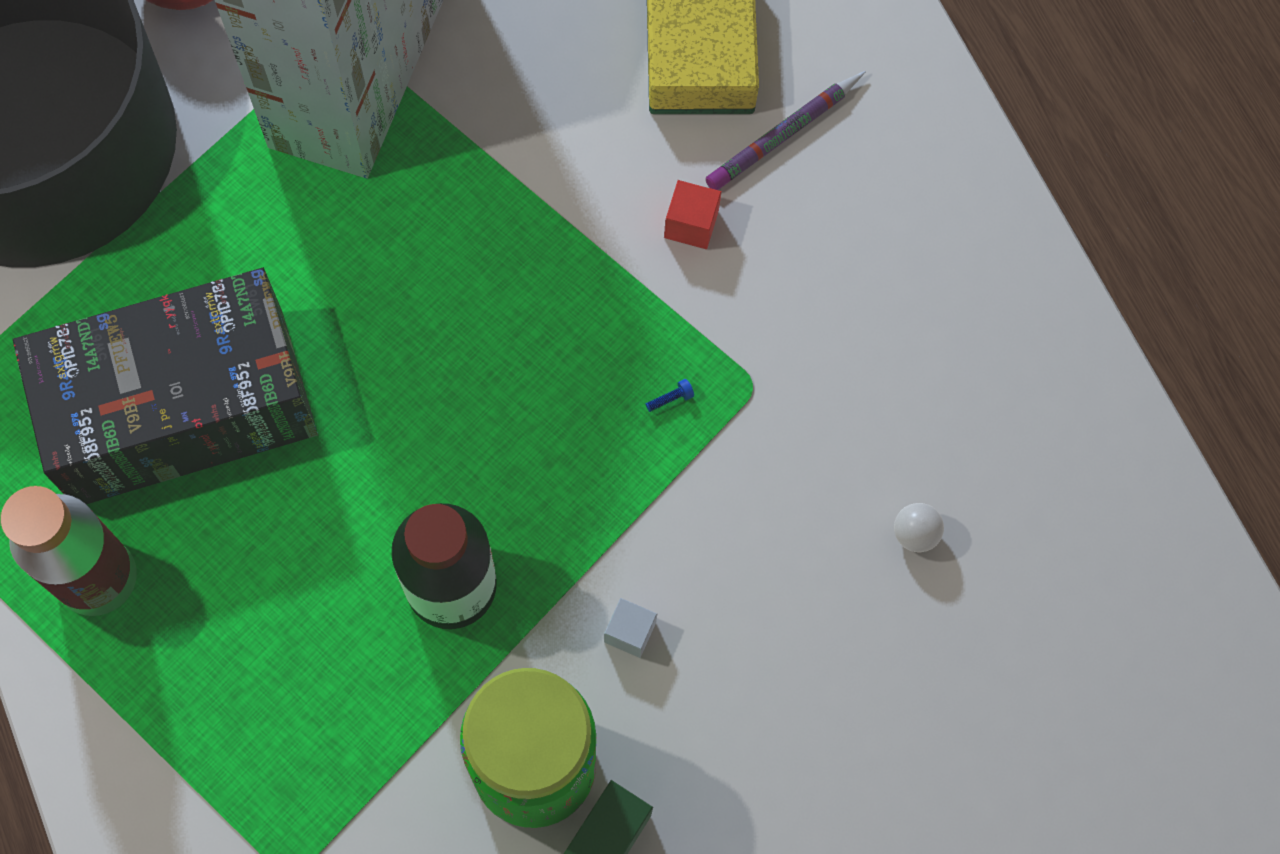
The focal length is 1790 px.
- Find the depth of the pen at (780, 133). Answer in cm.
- 106.0 centimetres
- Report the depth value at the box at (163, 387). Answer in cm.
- 94.0 centimetres
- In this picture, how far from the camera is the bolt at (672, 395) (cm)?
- 100.5 centimetres
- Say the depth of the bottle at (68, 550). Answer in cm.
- 87.8 centimetres
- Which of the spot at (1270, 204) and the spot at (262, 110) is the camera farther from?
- the spot at (1270, 204)
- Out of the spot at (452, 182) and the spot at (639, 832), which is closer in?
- the spot at (639, 832)
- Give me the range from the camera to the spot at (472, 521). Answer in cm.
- 90.5 centimetres
